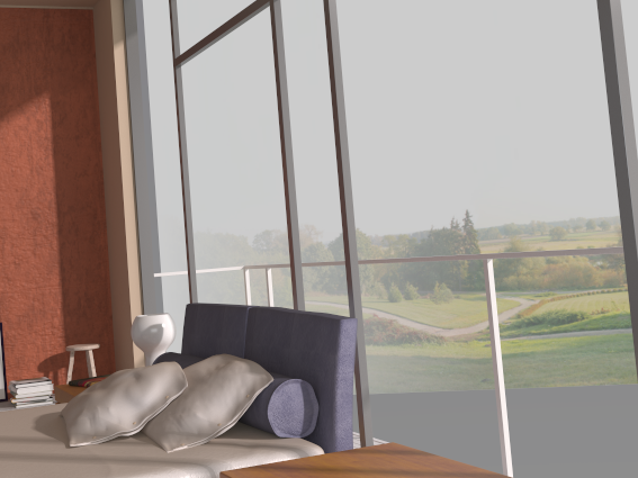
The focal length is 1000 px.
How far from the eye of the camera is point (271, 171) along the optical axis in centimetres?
2445

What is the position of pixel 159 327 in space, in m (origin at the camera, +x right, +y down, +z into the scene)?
(-0.78, 0.43, 4.88)

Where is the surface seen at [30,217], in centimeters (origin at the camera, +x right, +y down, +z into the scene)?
(-212, -16, 730)

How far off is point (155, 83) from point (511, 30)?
353 inches

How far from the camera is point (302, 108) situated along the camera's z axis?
2423 cm

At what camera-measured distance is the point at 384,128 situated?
77.8ft

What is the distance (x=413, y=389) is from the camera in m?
23.6

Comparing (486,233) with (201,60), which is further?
(201,60)

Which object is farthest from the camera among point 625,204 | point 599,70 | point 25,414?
point 599,70

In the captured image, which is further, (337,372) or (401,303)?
(401,303)

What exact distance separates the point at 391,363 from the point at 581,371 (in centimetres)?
428

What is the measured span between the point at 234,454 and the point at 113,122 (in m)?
4.55

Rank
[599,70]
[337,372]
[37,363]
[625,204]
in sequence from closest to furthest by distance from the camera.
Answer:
[625,204] → [337,372] → [37,363] → [599,70]

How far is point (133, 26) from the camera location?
7.06 meters

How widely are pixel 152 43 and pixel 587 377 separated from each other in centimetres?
1329

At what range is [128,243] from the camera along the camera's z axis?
701 cm

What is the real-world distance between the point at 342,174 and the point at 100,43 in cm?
385

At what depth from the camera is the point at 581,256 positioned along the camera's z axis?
22623 millimetres

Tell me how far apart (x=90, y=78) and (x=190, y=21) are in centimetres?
1800

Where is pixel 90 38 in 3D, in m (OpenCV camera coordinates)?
(-1.76, -1.54, 7.53)

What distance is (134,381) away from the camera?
365cm

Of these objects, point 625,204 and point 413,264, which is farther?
point 413,264

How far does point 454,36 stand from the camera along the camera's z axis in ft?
76.4
